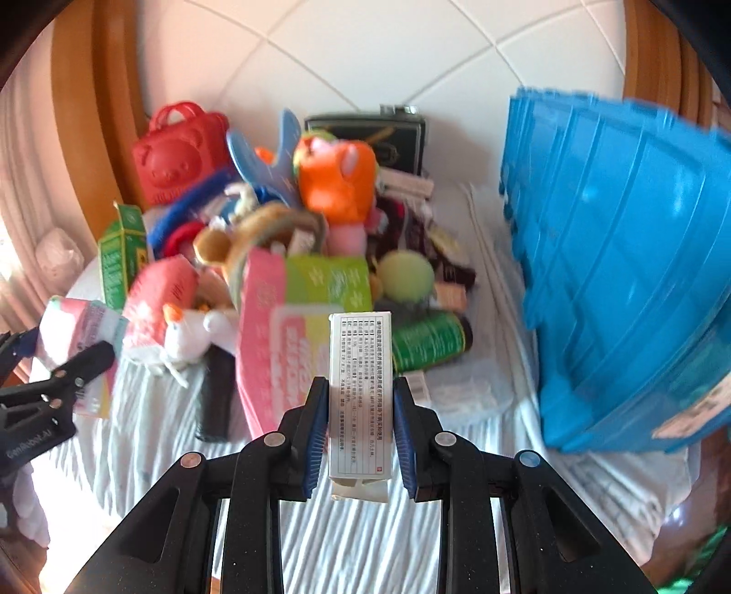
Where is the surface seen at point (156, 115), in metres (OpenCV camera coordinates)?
(-0.540, -0.520, 0.458)

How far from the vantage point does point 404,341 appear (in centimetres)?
27.6

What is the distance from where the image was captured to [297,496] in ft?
0.204

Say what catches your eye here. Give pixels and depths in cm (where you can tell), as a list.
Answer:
- blue crate (631, 274)
- slim white medicine box (361, 393): 10.9 cm

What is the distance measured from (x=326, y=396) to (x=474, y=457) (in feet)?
0.204

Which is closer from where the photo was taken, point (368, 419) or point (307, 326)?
point (368, 419)

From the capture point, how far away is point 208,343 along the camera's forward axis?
9.55 inches

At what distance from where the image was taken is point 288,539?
0.599ft

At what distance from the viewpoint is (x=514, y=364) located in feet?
0.971

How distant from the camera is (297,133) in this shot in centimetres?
34.1

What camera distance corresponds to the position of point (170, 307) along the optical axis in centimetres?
22.8

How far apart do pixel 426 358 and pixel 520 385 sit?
12.1cm

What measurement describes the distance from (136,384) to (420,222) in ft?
1.515

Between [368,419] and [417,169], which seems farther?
[417,169]

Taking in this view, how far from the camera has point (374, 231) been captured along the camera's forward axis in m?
0.340

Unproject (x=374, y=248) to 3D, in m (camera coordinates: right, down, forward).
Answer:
(0.018, -0.080, 0.353)

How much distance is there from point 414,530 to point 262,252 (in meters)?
0.267

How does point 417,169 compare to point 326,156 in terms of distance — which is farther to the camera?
point 417,169
